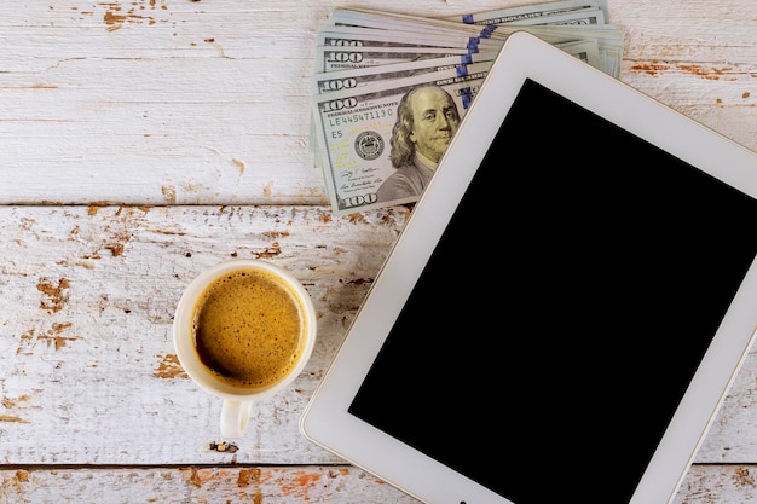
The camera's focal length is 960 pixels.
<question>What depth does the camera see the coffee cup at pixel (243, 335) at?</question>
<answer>48.0cm</answer>
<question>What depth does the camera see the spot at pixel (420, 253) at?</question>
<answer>44.9cm</answer>
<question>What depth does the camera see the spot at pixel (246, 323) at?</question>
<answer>48.1cm</answer>
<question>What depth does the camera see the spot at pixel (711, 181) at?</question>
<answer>44.4cm</answer>
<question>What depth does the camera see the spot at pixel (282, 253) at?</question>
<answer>51.2cm</answer>
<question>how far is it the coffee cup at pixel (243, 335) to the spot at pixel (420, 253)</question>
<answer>10.1cm</answer>
